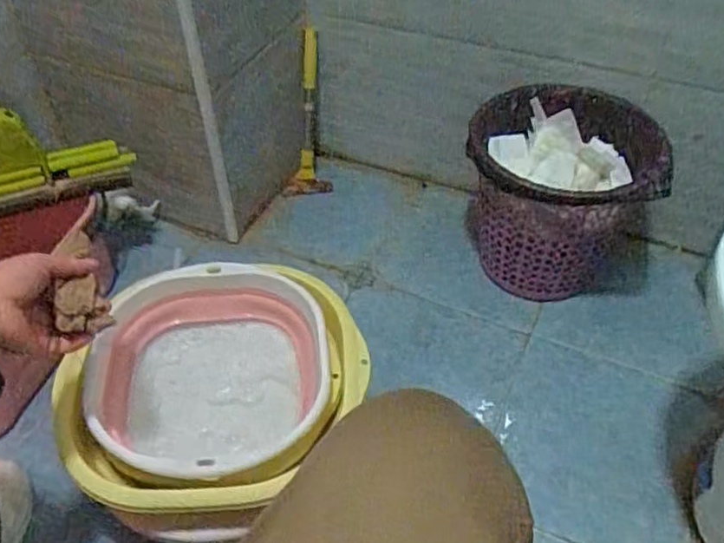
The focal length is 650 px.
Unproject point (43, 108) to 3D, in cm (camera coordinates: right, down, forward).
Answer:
(-54.1, -27.7, 110.3)

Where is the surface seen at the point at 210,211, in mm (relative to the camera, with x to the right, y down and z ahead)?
(-264, -105, 1135)

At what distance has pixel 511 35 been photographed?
1058mm

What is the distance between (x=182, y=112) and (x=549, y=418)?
0.712 metres

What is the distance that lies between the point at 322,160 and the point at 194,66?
0.446 metres

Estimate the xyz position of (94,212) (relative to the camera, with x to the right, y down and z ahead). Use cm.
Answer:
(-41.1, -9.0, 99.7)

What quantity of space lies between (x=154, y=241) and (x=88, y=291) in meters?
0.649

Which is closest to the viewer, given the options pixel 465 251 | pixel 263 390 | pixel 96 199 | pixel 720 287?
pixel 720 287

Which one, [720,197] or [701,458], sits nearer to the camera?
[701,458]

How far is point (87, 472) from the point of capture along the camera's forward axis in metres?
0.673

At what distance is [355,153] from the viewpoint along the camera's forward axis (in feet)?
4.474

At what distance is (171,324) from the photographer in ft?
2.833

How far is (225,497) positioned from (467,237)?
0.606 m

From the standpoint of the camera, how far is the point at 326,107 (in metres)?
1.332

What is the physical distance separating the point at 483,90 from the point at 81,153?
668mm

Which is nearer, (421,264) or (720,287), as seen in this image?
(720,287)

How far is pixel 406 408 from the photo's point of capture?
1.375 feet

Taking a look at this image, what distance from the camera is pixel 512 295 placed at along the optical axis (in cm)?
107.7

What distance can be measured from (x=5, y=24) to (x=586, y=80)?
93.4cm

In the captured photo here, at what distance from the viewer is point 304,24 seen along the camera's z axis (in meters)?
1.109

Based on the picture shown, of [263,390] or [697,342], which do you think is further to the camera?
[697,342]

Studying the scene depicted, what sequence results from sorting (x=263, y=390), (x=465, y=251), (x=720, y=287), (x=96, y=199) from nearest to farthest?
(x=720, y=287), (x=263, y=390), (x=96, y=199), (x=465, y=251)

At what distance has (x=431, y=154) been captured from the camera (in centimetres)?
126.2
